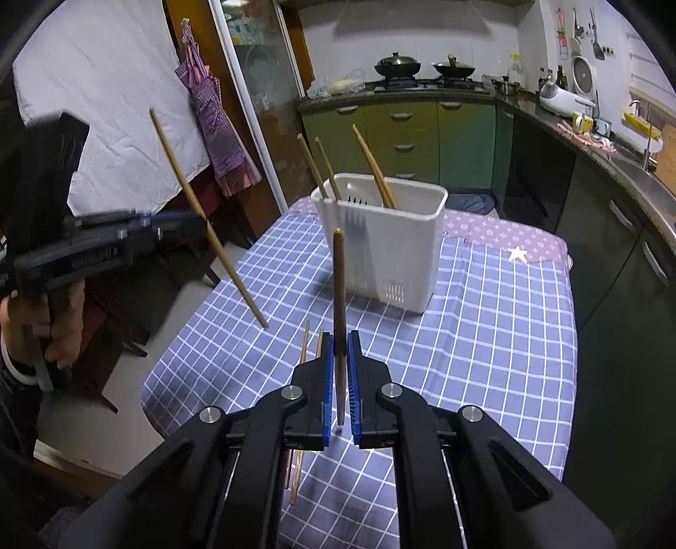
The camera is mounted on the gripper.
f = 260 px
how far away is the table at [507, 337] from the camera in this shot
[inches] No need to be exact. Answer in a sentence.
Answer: The z-distance from the camera to the table at [507, 337] is 11 in.
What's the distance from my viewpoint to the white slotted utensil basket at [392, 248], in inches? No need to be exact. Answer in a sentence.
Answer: In camera coordinates, the white slotted utensil basket at [392, 248] has a depth of 11 in.
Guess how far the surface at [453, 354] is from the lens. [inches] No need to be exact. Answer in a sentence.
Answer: The z-distance from the camera to the surface at [453, 354] is 11 in.
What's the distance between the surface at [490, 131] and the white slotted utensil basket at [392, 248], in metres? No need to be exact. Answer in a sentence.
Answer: Between the surface at [490, 131] and the white slotted utensil basket at [392, 248], the distance is 1.64 m.
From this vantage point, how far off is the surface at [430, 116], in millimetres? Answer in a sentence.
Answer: The surface at [430, 116] has a depth from the camera of 1308 mm.
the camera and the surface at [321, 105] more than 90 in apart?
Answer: no
